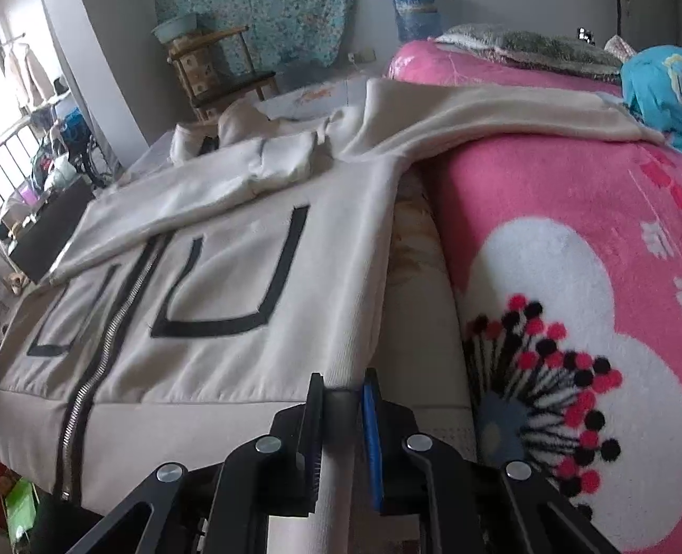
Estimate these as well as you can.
From the camera, how far is pixel (558, 406), in m? Just the number.
0.115

Pixel (460, 429) is how far from the camera, in m? Just the number.
0.137

Who is nearer to the camera, pixel (283, 437) or pixel (121, 284)?
pixel (283, 437)

what is distance of pixel (307, 160) to the camera
Measure in m. Just the number.
0.328

At what distance from the camera does pixel (100, 115) appear, in m? Just the number.
1.361

How far does the camera sit from pixel (500, 446), in m? Just the number.
0.125

Please give distance of pixel (121, 284) from pixel (100, 115). Measure in m. Just the number.
1.880

